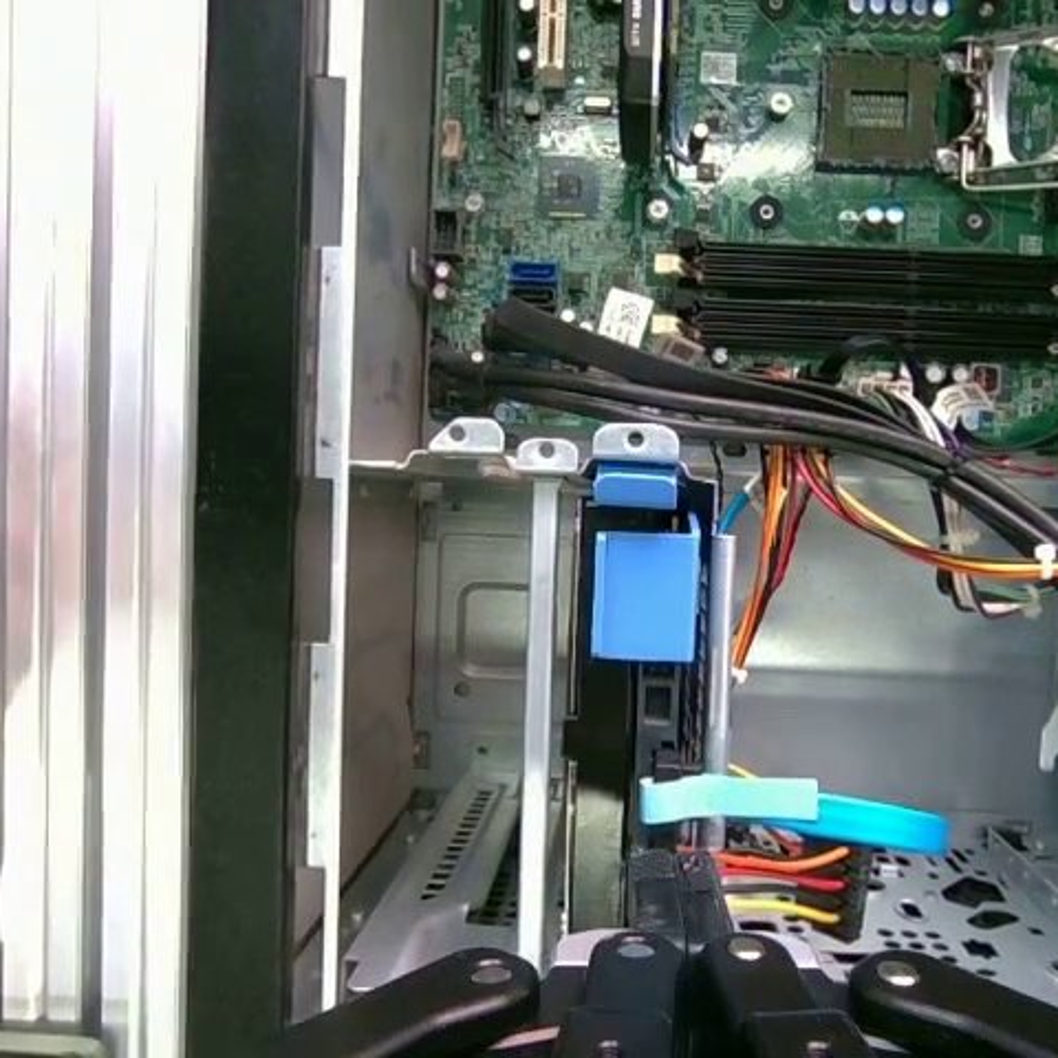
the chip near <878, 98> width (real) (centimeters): 4
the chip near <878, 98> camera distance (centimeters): 31
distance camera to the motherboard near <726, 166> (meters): 0.31
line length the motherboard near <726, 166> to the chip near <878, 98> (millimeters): 60
